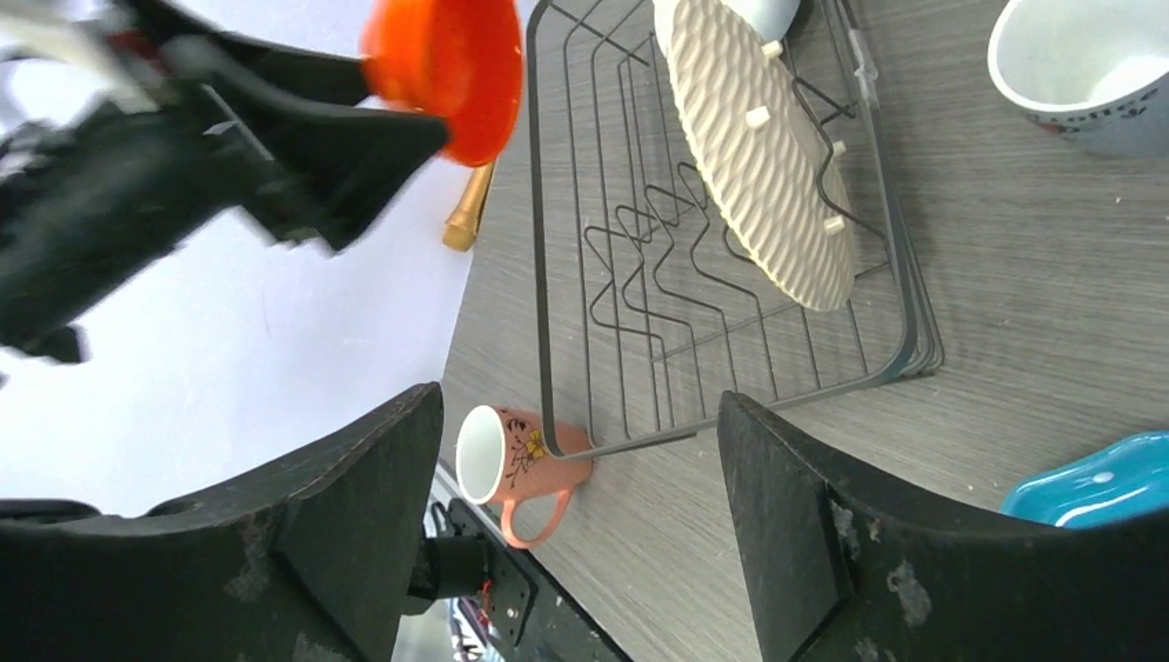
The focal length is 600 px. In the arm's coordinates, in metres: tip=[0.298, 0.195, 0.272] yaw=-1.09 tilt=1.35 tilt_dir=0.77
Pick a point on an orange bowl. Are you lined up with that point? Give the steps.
Orange bowl: pixel (440, 44)
Where the gripper would land, going straight down: (980, 471)
Offset right in the picture: about -0.113 m
Offset up in the picture: about 0.199 m
Picture right, in the arm's axes = (cos(yaw), sin(yaw)) = (cos(-1.09), sin(-1.09)) = (0.462, -0.887)
Picture up, in the arm's axes = (-sin(yaw), cos(yaw)) = (0.887, 0.462)
Move = offset right * picture right + offset up * picture up = -0.113 * (0.462, -0.887) + 0.199 * (0.887, 0.462) = (0.124, 0.192) m
Target = tip + move = (0.298, 0.195) + (0.124, 0.192) = (0.422, 0.387) m
Length of the move = sqrt(0.124^2 + 0.192^2) = 0.229 m
Lined up (within 0.02 m)? 0.229 >= 0.02, so no
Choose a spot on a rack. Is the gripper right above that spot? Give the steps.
Rack: pixel (672, 327)
Where the gripper would land, going straight down: (980, 471)
Offset right in the picture: about -0.204 m
Offset up in the picture: about 0.132 m
Picture right, in the arm's axes = (cos(yaw), sin(yaw)) = (cos(-1.09), sin(-1.09)) = (0.462, -0.887)
Picture up, in the arm's axes = (-sin(yaw), cos(yaw)) = (0.887, 0.462)
Move = offset right * picture right + offset up * picture up = -0.204 * (0.462, -0.887) + 0.132 * (0.887, 0.462) = (0.023, 0.242) m
Target = tip + move = (0.298, 0.195) + (0.023, 0.242) = (0.321, 0.437) m
Length of the move = sqrt(0.023^2 + 0.242^2) = 0.243 m
Lined up (within 0.02 m)? 0.243 >= 0.02, so no
